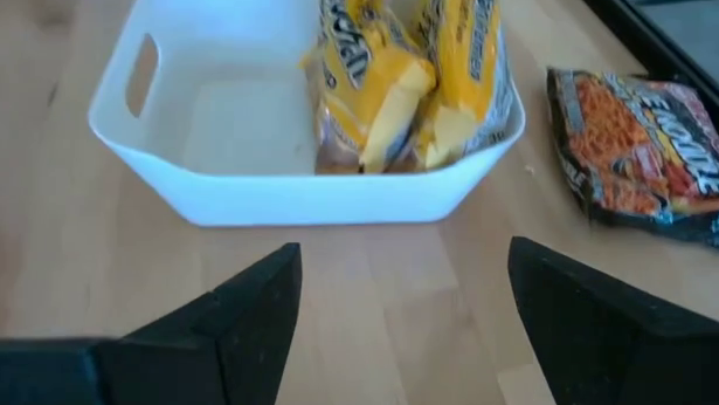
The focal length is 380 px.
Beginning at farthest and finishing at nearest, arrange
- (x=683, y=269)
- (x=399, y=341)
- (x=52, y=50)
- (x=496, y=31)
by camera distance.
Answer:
(x=52, y=50) → (x=683, y=269) → (x=399, y=341) → (x=496, y=31)

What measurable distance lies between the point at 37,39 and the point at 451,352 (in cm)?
38.2

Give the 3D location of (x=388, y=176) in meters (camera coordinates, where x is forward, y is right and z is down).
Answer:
(0.180, 0.014, -0.013)

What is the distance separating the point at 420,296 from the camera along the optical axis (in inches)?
8.33

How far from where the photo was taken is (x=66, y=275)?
205 mm

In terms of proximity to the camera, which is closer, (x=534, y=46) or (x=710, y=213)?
(x=710, y=213)

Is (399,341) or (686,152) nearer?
(399,341)

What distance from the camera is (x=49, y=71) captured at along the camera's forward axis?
0.283 m

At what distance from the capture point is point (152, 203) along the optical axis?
0.758ft

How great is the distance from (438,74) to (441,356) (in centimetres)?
13.9

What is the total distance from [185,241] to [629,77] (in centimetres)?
33.2

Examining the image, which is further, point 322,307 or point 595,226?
point 595,226

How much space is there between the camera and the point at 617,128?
0.810 feet

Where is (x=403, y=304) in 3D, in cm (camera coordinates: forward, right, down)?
(20.8, 2.4, 5.6)

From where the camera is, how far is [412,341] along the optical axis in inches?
7.82

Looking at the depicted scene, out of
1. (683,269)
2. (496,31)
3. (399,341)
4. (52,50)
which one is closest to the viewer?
(496,31)

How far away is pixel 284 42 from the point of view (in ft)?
0.870

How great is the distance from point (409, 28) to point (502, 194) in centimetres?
12.0

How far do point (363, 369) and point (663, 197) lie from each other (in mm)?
200

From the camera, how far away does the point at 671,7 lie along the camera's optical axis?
77.80 inches

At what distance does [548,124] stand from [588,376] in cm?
25.3

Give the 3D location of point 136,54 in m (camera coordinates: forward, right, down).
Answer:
(0.197, -0.117, -0.077)

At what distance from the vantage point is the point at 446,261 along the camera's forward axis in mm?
223
